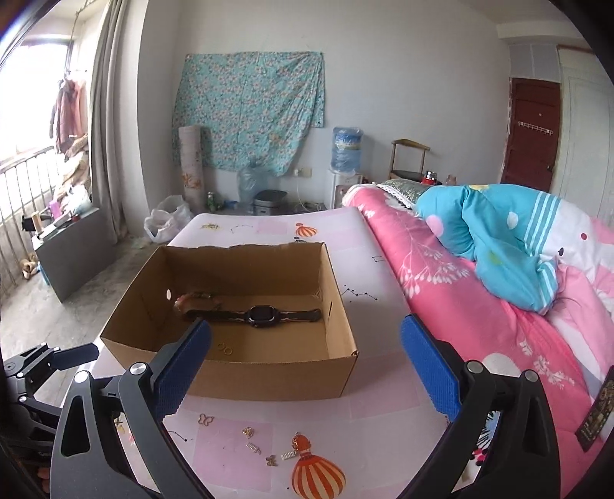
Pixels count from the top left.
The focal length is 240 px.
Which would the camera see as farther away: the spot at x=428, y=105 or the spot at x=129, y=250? The spot at x=428, y=105, I'd say.
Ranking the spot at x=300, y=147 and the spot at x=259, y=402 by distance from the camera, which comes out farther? The more distant is the spot at x=300, y=147.
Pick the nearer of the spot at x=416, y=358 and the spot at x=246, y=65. The spot at x=416, y=358 sits closer.
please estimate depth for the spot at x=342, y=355 About 0.25 metres from the camera.
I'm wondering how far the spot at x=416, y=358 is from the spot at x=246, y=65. Roughly 2.20 metres in a straight line.
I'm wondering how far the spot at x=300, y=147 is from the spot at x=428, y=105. That's roughly 1.33 metres.
